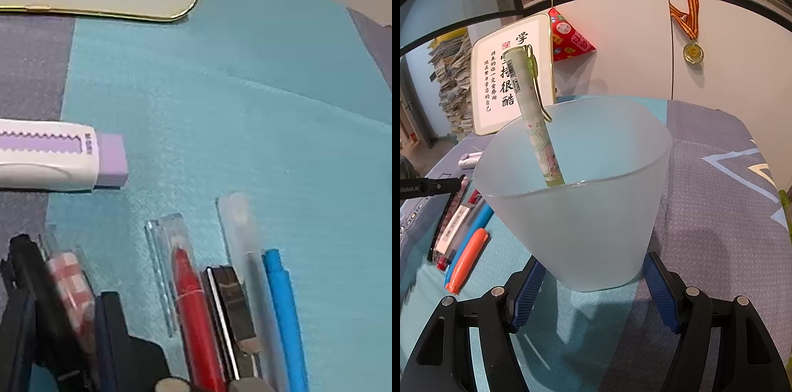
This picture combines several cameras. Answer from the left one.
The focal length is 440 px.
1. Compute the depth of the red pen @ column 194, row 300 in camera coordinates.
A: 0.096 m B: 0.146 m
B: 0.146 m
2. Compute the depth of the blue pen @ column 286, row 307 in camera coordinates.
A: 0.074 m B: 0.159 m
B: 0.159 m
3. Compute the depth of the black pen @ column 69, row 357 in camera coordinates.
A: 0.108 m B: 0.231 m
A: 0.108 m
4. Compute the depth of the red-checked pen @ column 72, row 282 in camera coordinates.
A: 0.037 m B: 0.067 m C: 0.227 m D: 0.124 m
D: 0.124 m
